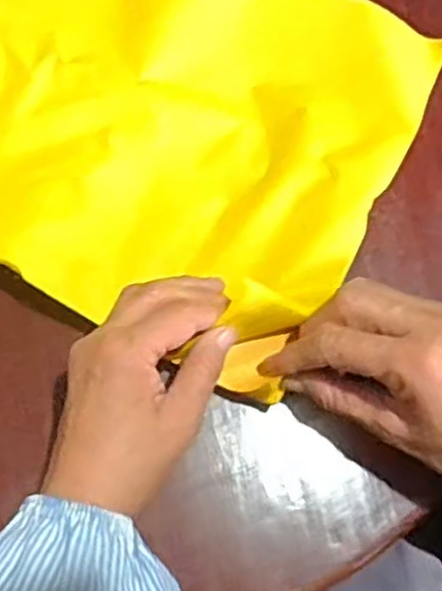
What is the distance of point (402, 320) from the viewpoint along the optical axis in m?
0.366

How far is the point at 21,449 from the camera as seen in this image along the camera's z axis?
39.6cm

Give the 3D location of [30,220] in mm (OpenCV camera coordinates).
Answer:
(-115, -45, 421)

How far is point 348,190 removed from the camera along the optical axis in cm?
43.9

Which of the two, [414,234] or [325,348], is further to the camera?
[414,234]

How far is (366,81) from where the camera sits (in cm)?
46.3

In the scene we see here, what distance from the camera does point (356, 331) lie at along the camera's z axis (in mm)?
372

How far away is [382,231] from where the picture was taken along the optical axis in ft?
1.550

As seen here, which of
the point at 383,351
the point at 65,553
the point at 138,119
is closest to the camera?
the point at 65,553

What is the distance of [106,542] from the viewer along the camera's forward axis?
32.6 centimetres

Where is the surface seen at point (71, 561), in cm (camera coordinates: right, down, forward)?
(-6.8, 12.0, 31.6)

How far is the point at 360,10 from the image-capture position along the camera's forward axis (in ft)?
1.563

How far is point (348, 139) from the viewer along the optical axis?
45.0 centimetres

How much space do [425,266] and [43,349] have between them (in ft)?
0.793

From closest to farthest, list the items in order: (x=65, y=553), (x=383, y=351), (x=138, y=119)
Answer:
1. (x=65, y=553)
2. (x=383, y=351)
3. (x=138, y=119)

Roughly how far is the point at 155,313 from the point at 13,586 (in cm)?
14.9

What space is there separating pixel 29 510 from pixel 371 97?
0.316 metres

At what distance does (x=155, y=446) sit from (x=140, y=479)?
17 millimetres

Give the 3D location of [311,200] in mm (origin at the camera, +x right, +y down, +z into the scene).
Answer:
(53, -57, 441)

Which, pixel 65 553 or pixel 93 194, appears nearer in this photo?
pixel 65 553

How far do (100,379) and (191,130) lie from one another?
0.187m

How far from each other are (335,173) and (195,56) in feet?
0.405
